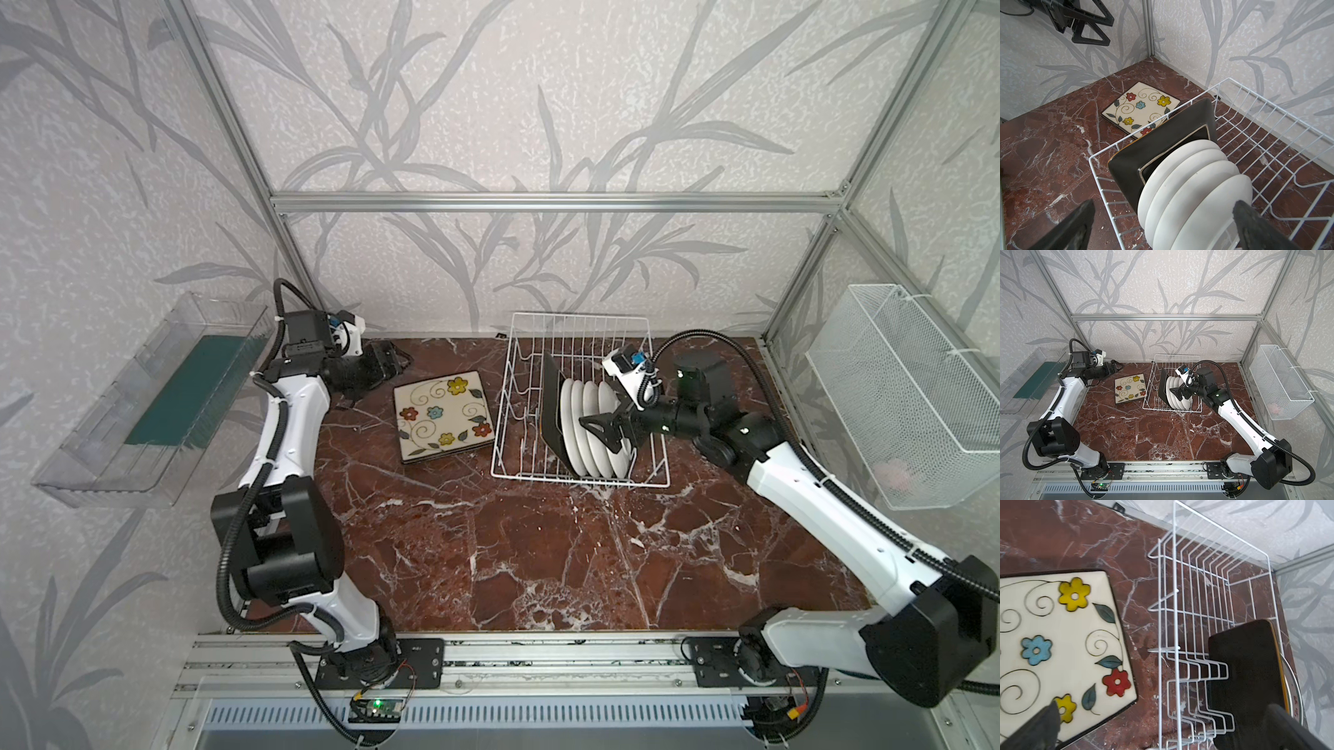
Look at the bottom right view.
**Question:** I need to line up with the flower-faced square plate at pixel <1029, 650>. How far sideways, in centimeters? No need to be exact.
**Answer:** left by 17cm

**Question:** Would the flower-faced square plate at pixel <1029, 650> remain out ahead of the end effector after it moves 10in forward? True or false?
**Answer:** false

